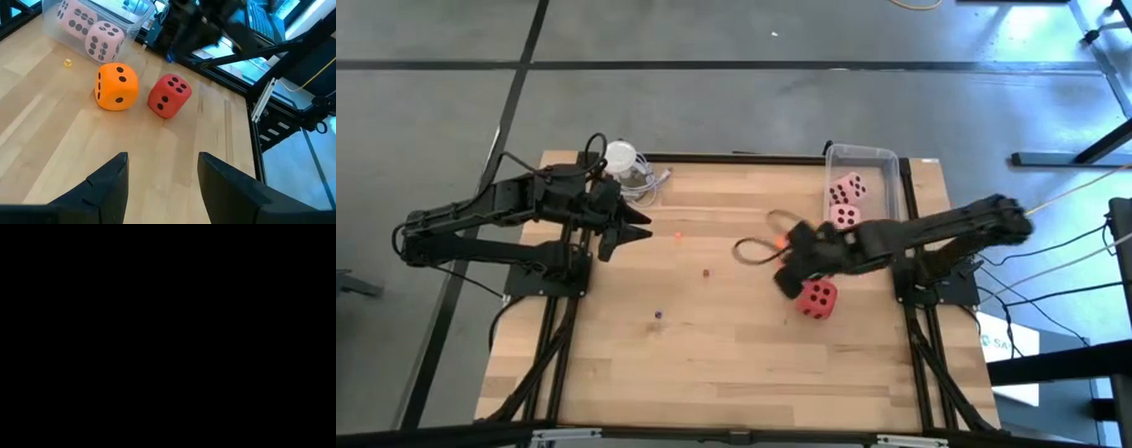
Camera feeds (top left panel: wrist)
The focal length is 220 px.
Relative to the jaws, the side-to-side position of the orange soft cube die at (117, 85) is 2.4 inches left.
The approach-axis offset between the TCP and the orange soft cube die at (117, 85) is 13.9 inches.
